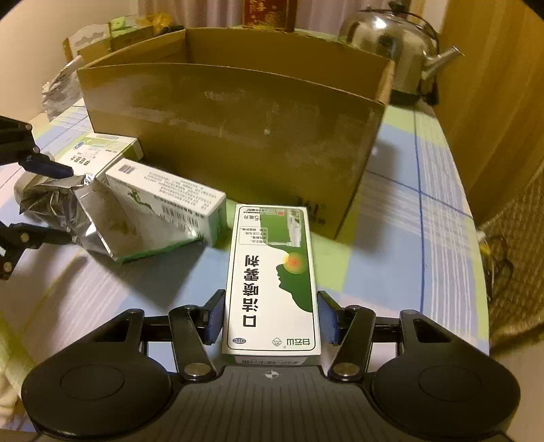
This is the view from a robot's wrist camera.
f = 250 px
For the spot at (351, 263) versus the spot at (335, 161), closer to the camera is the spot at (335, 161).
The distance separating the spot at (356, 266) and the spot at (234, 156) is roughly 14 cm.
The spot at (356, 266) is at a depth of 21 cm.
As far as I can tell, the spot at (234, 156) is 20 cm from the camera.
The spot at (195, 208) lies at roughly 18 cm from the camera.
Along the camera's viewing axis, the spot at (299, 274) is 14 cm out.
The estimated depth of the spot at (58, 300) from the camera is 16 cm.
